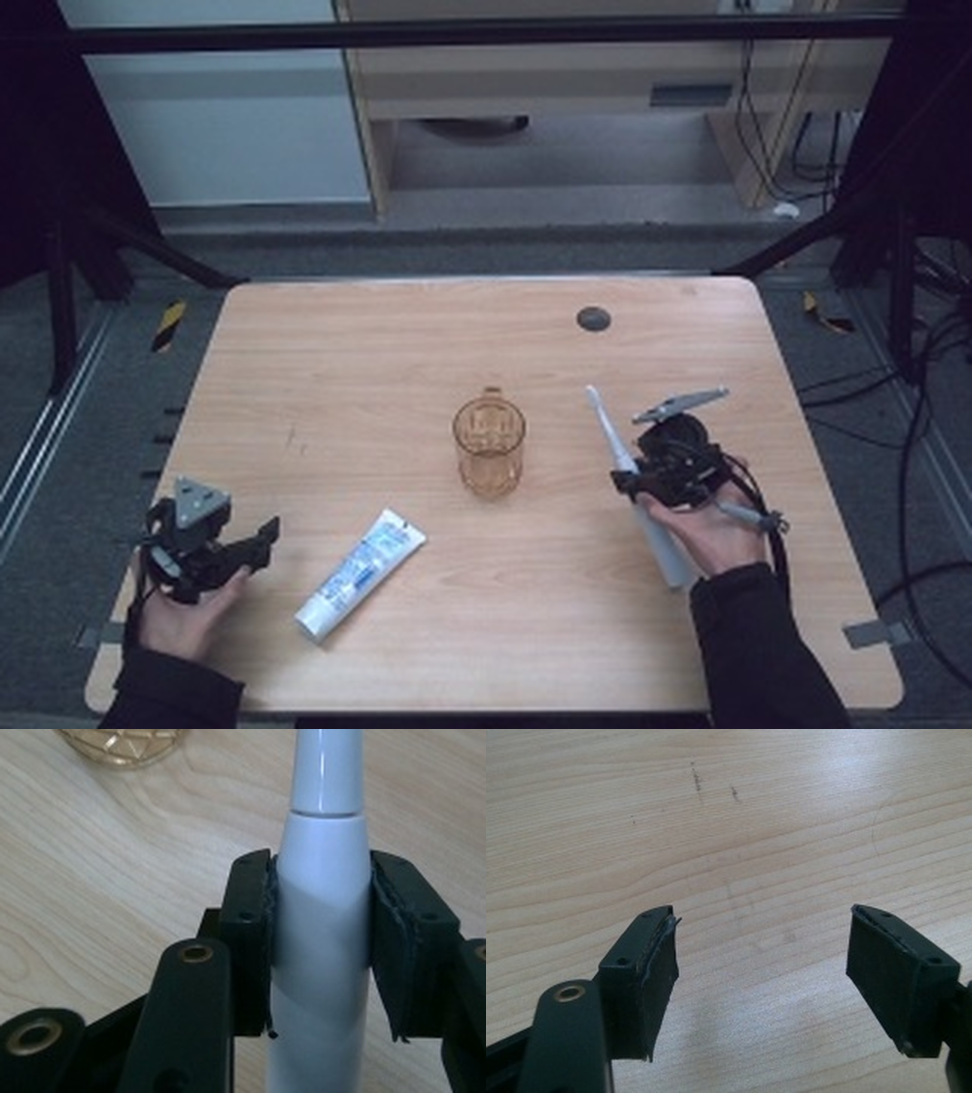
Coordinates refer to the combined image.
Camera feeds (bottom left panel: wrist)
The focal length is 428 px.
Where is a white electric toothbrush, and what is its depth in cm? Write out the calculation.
Position in the image: (324, 761)
Opposite edges: (279, 856), (369, 860)
Size in pixels = √((369 - 279)² + (860 - 856)²) = 90 px
Actual size ≈ 1.9 cm
Depth = focal length · actual size / size in pixels = 428 · 1.9 / 90 = 9.0 cm
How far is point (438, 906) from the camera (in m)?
0.077
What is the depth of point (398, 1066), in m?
0.160
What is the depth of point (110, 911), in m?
0.188
